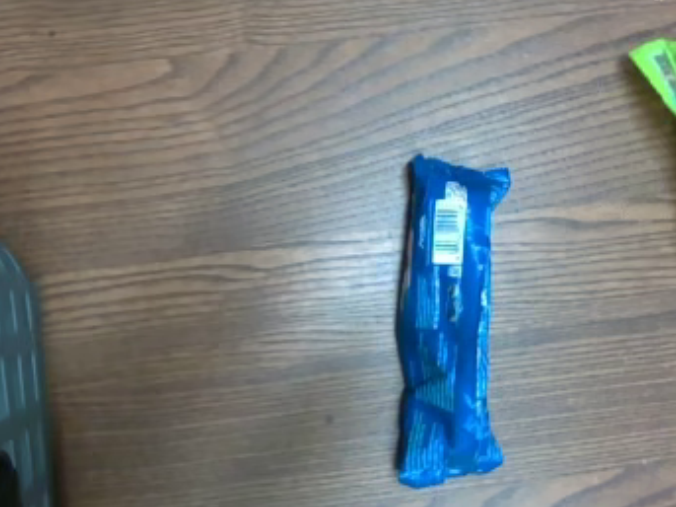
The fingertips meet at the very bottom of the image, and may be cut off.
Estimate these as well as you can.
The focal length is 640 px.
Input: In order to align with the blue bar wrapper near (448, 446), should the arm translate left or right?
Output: Right
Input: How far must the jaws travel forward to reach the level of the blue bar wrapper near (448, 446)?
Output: Roughly 8.4 in
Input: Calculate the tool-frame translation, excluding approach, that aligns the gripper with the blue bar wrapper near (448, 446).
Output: Right by 2.3 in, then down by 7.3 in
